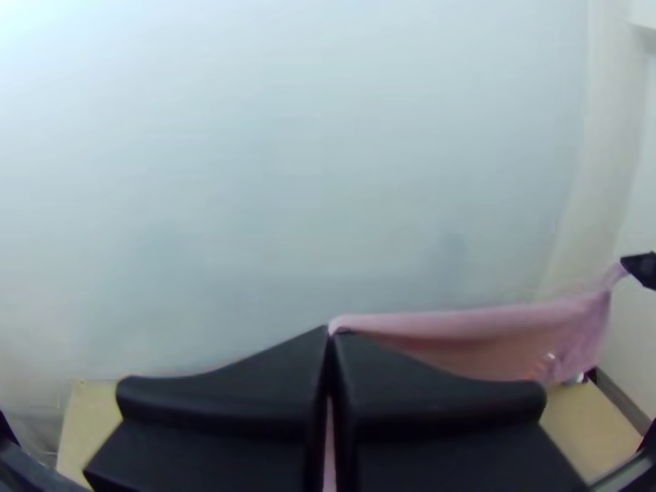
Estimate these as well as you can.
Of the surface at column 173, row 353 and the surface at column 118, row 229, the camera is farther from the surface at column 173, row 353.
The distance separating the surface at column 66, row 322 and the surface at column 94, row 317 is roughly 0.073 metres.
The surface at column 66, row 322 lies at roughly 0.435 metres from the camera.
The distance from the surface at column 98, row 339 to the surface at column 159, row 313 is 0.157 metres.
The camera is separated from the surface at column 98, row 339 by 0.478 metres.
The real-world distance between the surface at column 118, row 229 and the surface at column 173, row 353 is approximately 0.281 metres.
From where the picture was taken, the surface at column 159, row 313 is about 0.509 metres away.
